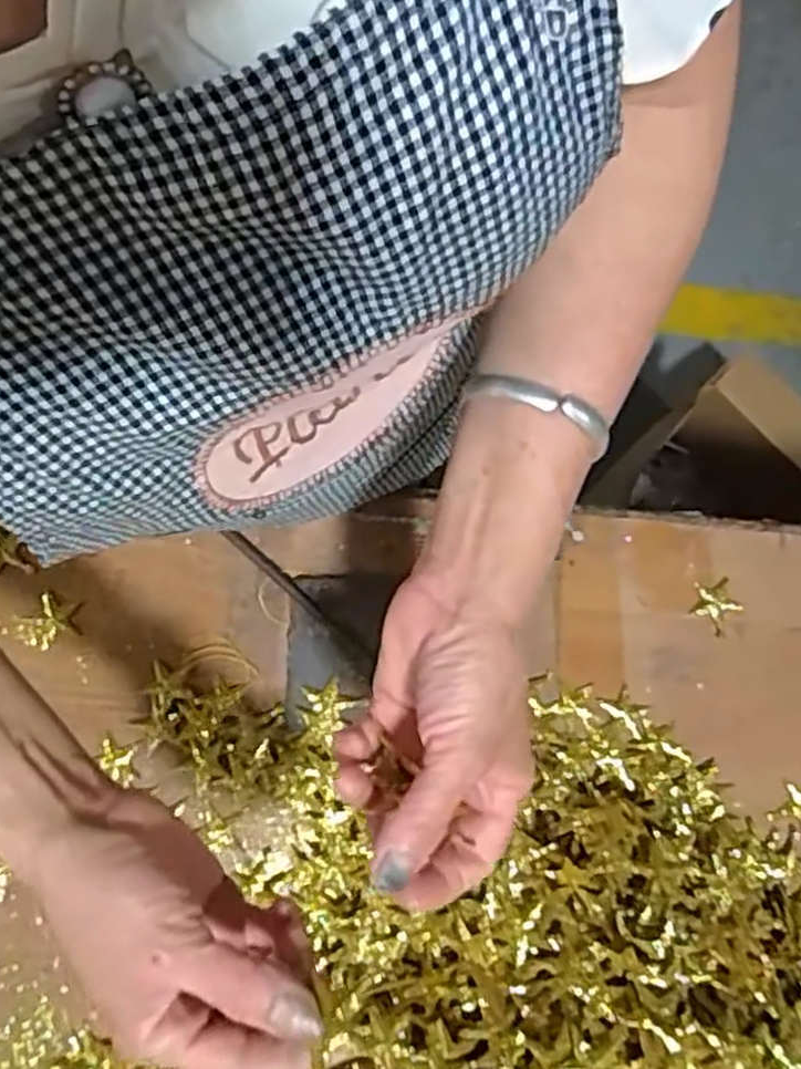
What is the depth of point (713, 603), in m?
0.565
